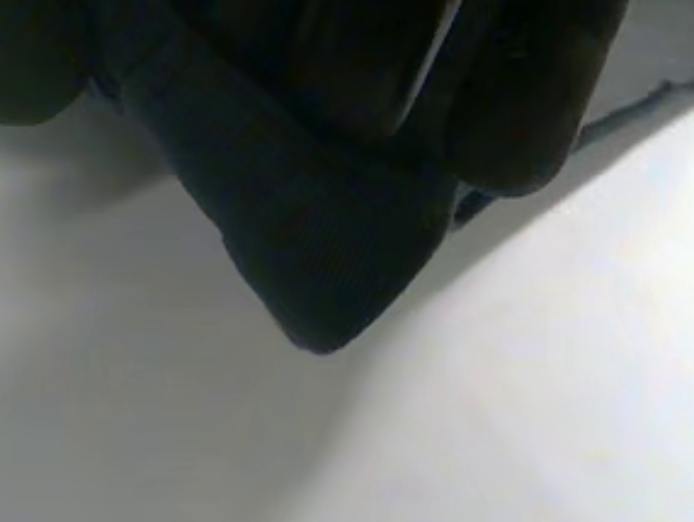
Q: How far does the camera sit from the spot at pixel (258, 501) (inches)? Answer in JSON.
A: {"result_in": 6.5}
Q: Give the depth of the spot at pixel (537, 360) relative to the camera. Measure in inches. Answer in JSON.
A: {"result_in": 8.4}
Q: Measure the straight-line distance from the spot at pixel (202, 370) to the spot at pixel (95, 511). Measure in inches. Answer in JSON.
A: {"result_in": 1.2}
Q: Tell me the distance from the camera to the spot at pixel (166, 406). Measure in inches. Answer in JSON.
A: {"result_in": 6.4}
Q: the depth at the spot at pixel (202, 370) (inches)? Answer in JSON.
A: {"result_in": 6.7}
